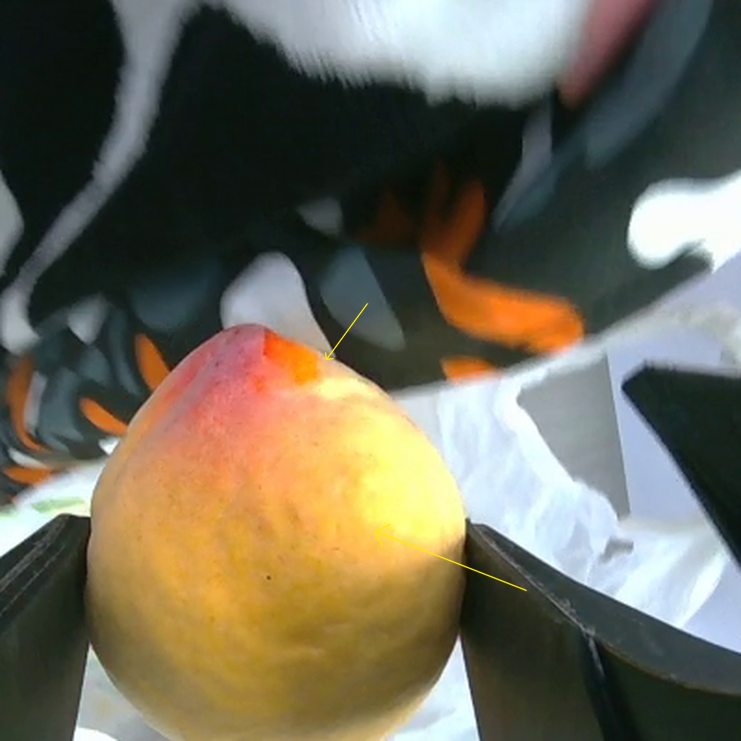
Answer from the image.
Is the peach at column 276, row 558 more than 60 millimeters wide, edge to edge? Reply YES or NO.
YES
